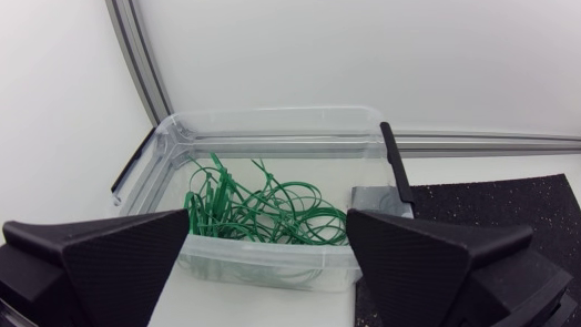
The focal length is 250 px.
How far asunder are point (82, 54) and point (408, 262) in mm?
434

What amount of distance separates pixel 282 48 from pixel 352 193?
270mm

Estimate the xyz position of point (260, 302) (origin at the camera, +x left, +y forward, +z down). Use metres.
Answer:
(0.036, 0.296, 0.184)

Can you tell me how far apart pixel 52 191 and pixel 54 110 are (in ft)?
0.36

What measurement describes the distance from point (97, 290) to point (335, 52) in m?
0.42

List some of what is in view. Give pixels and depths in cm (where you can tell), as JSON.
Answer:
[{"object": "transparent bin", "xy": [256, 266]}, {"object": "black handle", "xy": [399, 173], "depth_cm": 20.4}]

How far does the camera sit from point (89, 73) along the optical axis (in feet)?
0.90

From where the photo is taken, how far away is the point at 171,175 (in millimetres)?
309

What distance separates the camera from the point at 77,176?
0.27 metres

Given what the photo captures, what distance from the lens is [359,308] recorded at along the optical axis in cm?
26.8

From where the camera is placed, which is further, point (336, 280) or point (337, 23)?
point (337, 23)

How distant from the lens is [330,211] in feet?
1.25

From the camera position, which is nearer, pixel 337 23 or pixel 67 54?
pixel 67 54

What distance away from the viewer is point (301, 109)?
0.974 feet

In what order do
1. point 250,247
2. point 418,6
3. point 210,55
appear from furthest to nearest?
point 210,55 > point 418,6 > point 250,247

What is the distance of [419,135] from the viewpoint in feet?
1.51

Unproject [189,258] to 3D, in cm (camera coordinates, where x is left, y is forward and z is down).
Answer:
(11.7, 26.5, 11.5)

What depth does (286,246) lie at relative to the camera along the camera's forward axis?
17.4 cm
